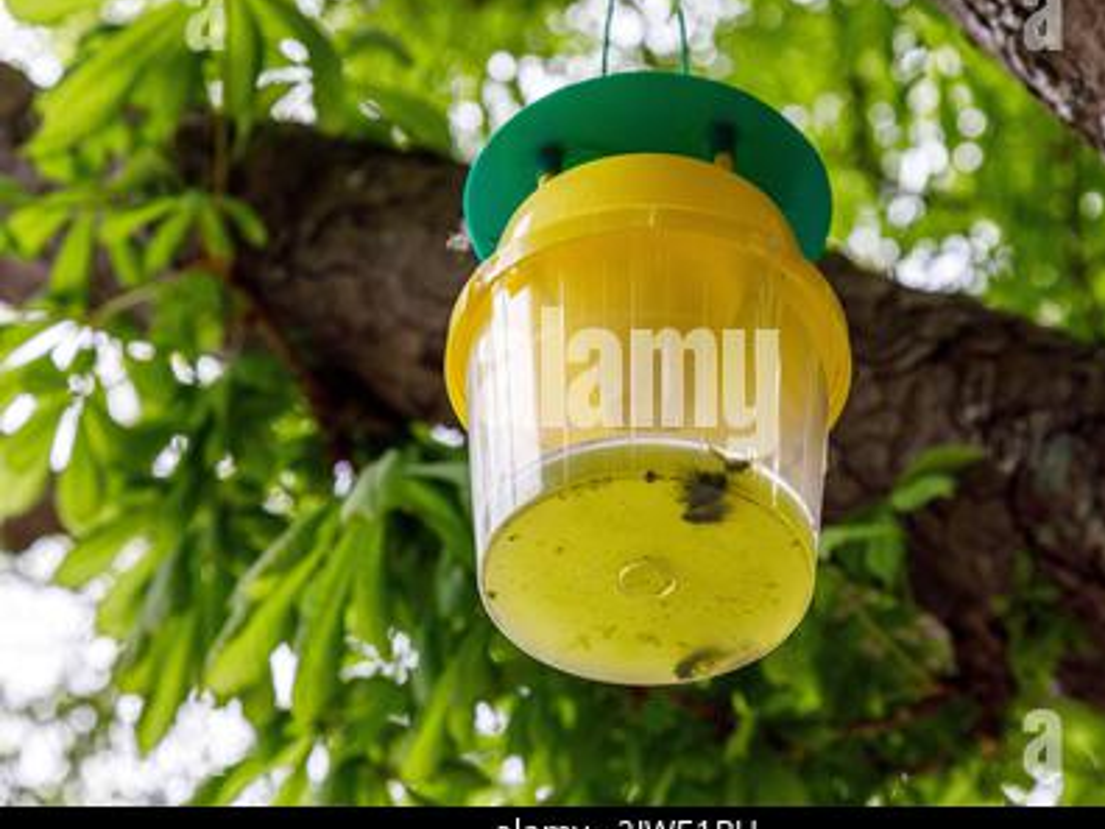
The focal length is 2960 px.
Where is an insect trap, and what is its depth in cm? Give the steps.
Position in the image: (648, 375)
Edge pixels: (643, 682), (648, 73)
Apparent size = sqrt((648 - 643)**2 + (682 - 73)**2) = 609 px
True size ~ 24.2 cm
Distance = focal length * true size / apparent size = 2960 * 24.2 / 609 = 117.6 cm
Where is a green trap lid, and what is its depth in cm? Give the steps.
Position in the image: (648, 132)
Edge pixels: (484, 149), (818, 154)
Apparent size = sqrt((818 - 484)**2 + (154 - 149)**2) = 334 px
True size ~ 14.1 cm
Distance = focal length * true size / apparent size = 2960 * 14.1 / 334 = 125.0 cm
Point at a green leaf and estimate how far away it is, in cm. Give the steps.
Position in the image: (327, 621)
Edge pixels: (299, 724), (358, 520)
Apparent size = sqrt((358 - 299)**2 + (724 - 520)**2) = 212 px
True size ~ 11.3 cm
Distance = focal length * true size / apparent size = 2960 * 11.3 / 212 = 157.8 cm
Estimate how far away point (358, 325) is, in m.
1.959
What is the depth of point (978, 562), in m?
1.750
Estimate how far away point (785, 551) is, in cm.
116.1
